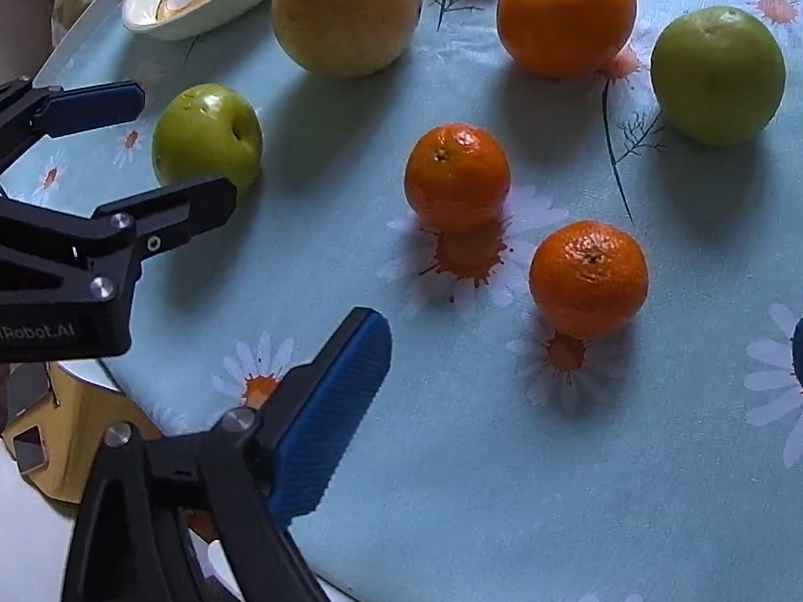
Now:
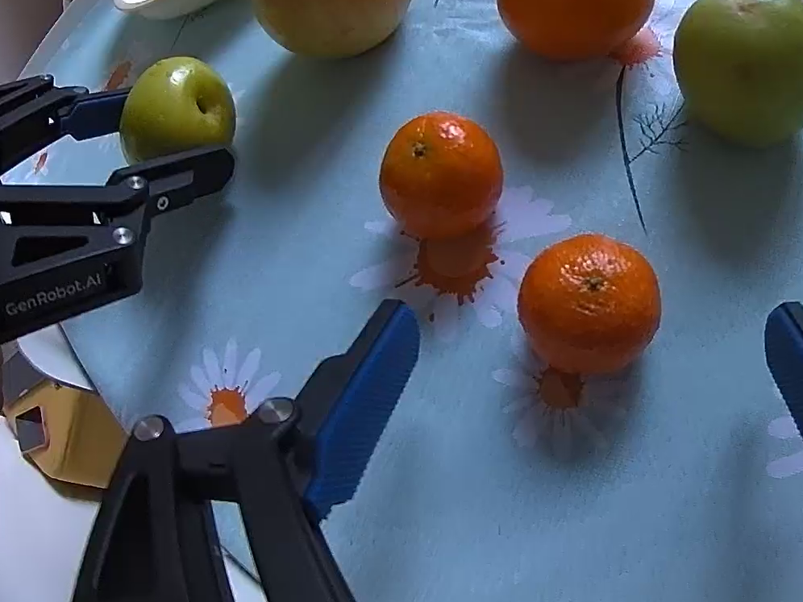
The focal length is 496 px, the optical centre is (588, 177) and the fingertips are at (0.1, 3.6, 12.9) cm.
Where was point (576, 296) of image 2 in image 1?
[579, 268]
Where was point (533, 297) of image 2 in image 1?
[543, 272]
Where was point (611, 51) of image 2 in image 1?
[598, 68]
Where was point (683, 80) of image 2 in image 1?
[659, 92]
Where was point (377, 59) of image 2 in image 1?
[388, 78]
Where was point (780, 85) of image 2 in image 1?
[743, 95]
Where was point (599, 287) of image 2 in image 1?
[597, 260]
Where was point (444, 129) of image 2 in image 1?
[461, 137]
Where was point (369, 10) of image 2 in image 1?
[385, 36]
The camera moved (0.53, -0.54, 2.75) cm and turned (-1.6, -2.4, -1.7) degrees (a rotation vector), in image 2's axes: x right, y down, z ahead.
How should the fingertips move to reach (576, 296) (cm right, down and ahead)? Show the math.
In image 1: (579, 268)
Lens distortion: small
Without the rotation = (579, 268) rotated by (1.6, 2.4, 1.7) degrees = (597, 254)
Disparity in y = 254 - 296 = -42 px
Pixels from centre = 254 - 177 = 77 px
Depth = (focal length · move down - pixels from centre · move ahead) / disparity = (496 · (-0.54) - 77 · 2.75) / (-42) = (-267.84 - 211.75) / (-42) = -479.59 / (-42) = 11.4 cm
Right of the camera = (x - centre x) · depth / focal length = (576 - 588) · 11.4 / 496 = -0.3 cm
Down from the camera = (y - centre y) · depth / focal length = (296 - 177) · 11.4 / 496 = 2.7 cm
From the fingertips = (right, down, depth) - fingertips = (-0.3, 2.7, 11.4) - (0.1, 3.6, 12.9) = (-0.4, -0.9, -1.5) cm
Between the fingers? maybe
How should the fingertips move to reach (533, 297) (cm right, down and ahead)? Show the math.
In image 1: (543, 272)
Lens distortion: small
Without the rotation = (543, 272) rotated by (1.6, 2.4, 1.7) degrees = (561, 256)
Disparity in y = 256 - 297 = -41 px
Pixels from centre = 256 - 177 = 79 px
Depth = (focal length · move down - pixels from centre · move ahead) / disparity = (496 · (-0.54) - 79 · 2.75) / (-41) = (-267.84 - 217.25) / (-41) = -485.09 / (-41) = 11.8 cm
Right of the camera = (x - centre x) · depth / focal length = (533 - 588) · 11.8 / 496 = -1.3 cm
Down from the camera = (y - centre y) · depth / focal length = (297 - 177) · 11.8 / 496 = 2.9 cm
From the fingertips = (right, down, depth) - fingertips = (-1.3, 2.9, 11.8) - (0.1, 3.6, 12.9) = (-1.4, -0.7, -1.1) cm
Between the fingers? yes
